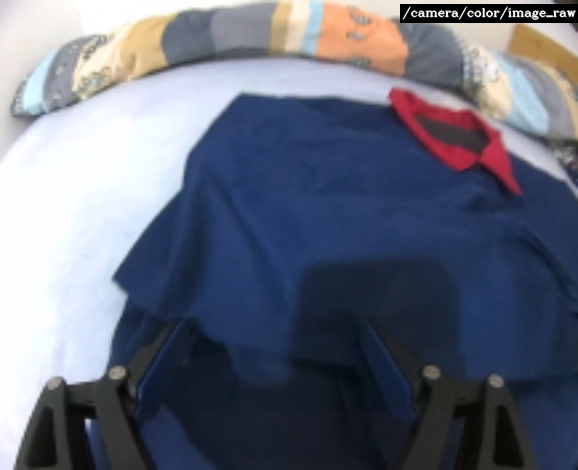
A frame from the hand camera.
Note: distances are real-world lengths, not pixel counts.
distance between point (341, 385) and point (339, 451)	0.035 metres
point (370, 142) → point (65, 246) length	0.303 metres
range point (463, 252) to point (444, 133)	0.197 metres
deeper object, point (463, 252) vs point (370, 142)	Point (370, 142)
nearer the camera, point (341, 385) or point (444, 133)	Point (341, 385)
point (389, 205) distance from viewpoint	0.164 metres
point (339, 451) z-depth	0.083 metres
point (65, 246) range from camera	0.159 metres
